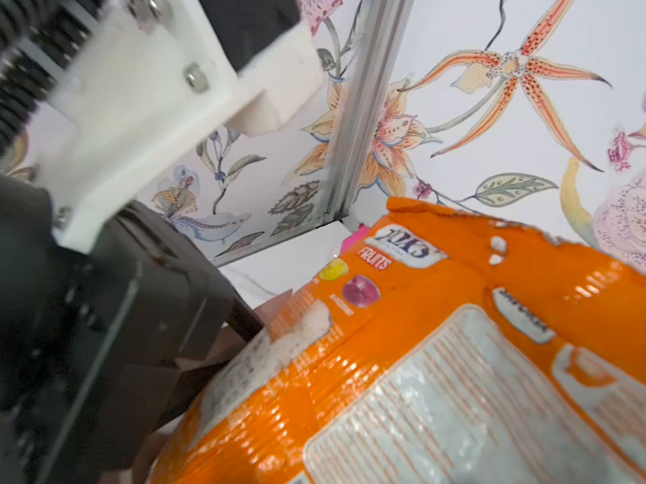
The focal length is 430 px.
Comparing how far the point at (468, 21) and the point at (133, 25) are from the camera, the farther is the point at (468, 21).
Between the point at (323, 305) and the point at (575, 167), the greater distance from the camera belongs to the point at (575, 167).
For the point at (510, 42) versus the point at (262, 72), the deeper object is the point at (510, 42).
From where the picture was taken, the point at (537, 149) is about 456 mm away.
